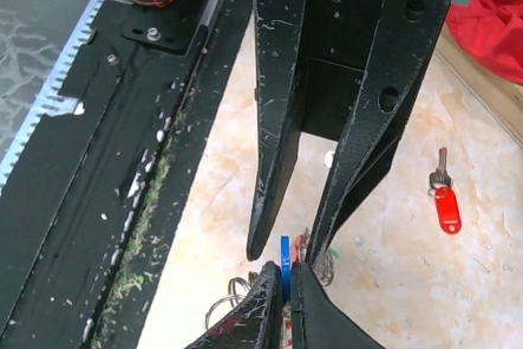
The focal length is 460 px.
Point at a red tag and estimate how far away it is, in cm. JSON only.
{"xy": [449, 213], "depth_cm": 45.4}
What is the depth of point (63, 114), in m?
0.44
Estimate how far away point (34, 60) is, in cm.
45.8
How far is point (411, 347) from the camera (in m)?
0.40
